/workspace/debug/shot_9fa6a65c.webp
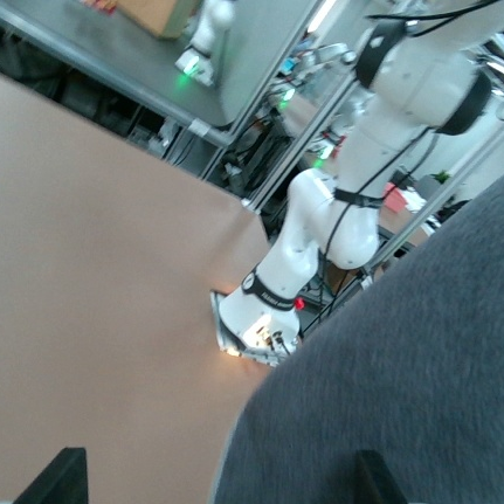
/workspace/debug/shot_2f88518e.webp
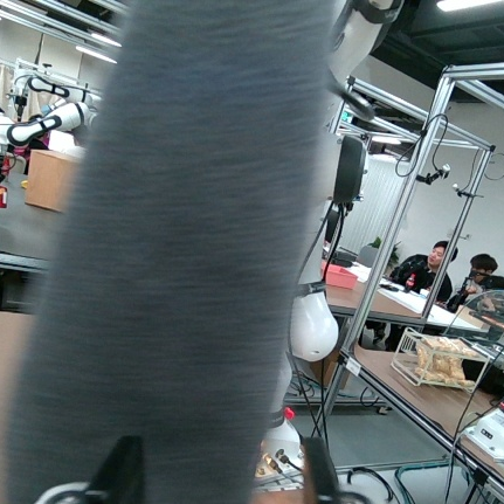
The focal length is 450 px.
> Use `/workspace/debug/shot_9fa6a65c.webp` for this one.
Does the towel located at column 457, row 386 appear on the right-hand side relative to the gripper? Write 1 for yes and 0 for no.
1
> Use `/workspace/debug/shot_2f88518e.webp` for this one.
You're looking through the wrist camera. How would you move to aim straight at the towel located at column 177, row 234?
Approximately 1.4 centimeters left and 8.0 centimeters up.
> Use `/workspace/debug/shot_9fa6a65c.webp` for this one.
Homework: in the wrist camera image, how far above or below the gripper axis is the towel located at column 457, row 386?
Nudge it 3.1 centimeters up.
